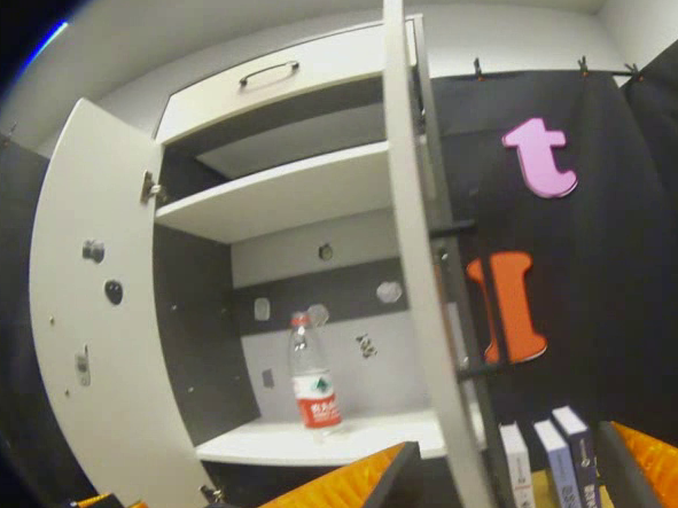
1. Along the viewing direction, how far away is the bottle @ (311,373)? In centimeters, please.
54.6 centimetres.
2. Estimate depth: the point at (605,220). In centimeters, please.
82.7 centimetres.
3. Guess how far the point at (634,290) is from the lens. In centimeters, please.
75.2 centimetres.
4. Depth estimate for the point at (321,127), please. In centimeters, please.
69.7 centimetres.
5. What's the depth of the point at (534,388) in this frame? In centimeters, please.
80.0 centimetres.
